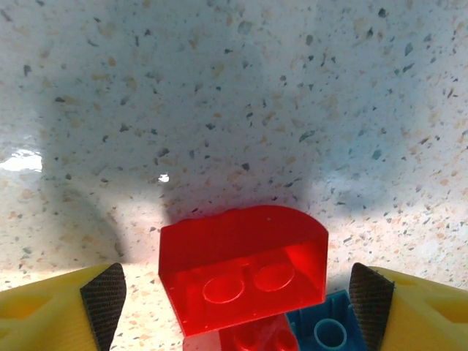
To drag the blue brick @ column 332, row 329 away from the red two-stud brick @ column 244, row 267, should I pull it rightward in the picture? Format: JSON
Answer: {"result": "yes"}
Which sits closer to the frame's right border: the blue brick @ column 332, row 329 or the red two-stud brick @ column 244, row 267? Format: JSON
Answer: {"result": "the blue brick"}
Starting at the camera, which would the arm touch after the longer straight move, the blue brick @ column 332, row 329 or the red two-stud brick @ column 244, row 267? Format: JSON
Answer: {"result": "the blue brick"}
Ranking the objects by how close they appear to the image's bottom edge, closest first, does the red two-stud brick @ column 244, row 267 rank above the blue brick @ column 332, row 329? Format: JSON
Answer: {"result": "no"}
